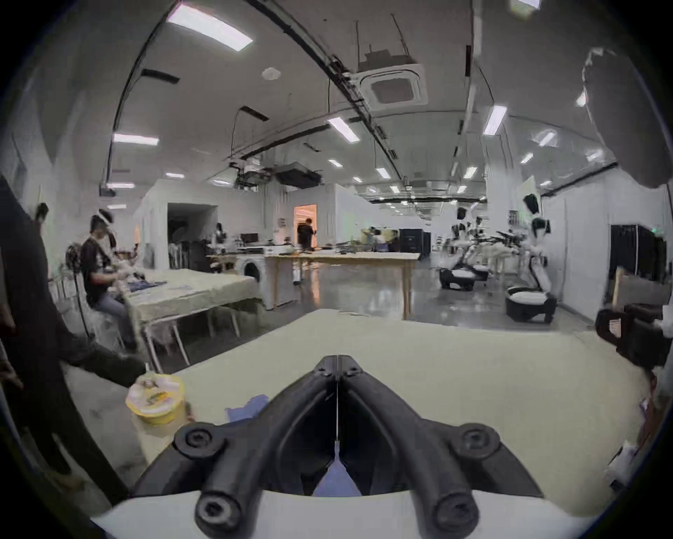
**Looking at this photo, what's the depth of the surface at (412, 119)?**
about 515.9 cm

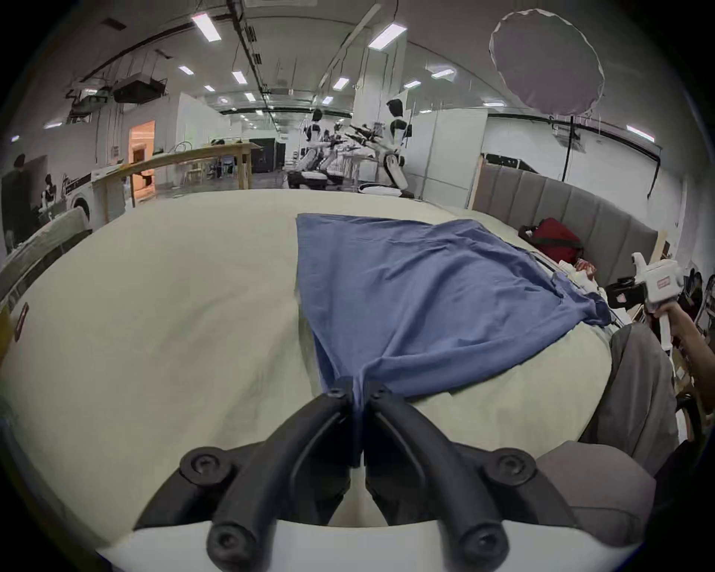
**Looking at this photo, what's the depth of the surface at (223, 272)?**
about 24.2 cm

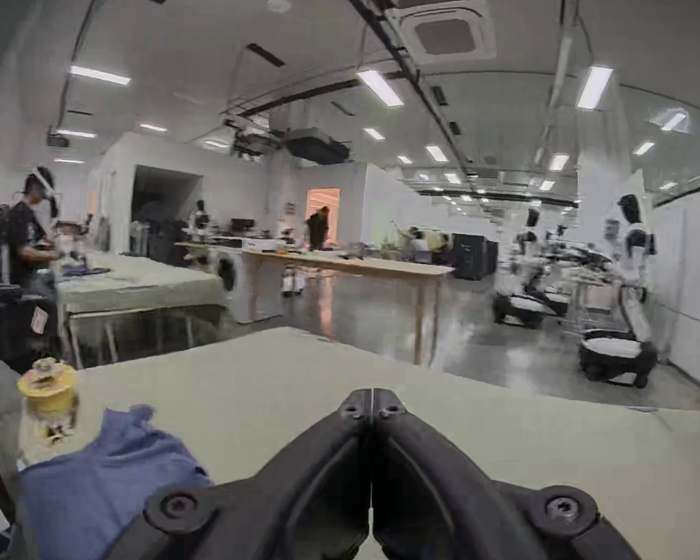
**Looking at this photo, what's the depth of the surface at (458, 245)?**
about 792.4 cm

